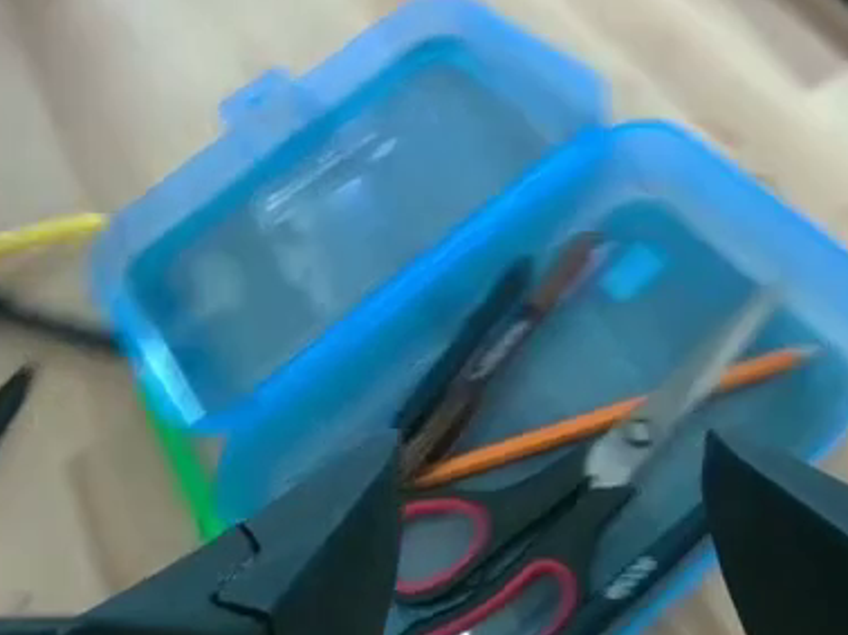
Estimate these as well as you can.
How far in front of the tool tip does the orange pencil at (550, 438) sit along the approach axis, ignoring sideways offset, in mm? Tell me briefly.
Approx. 140 mm.

Are you pointing at the orange pencil at (550, 438) closely enough that the miss is under 34 mm?
no

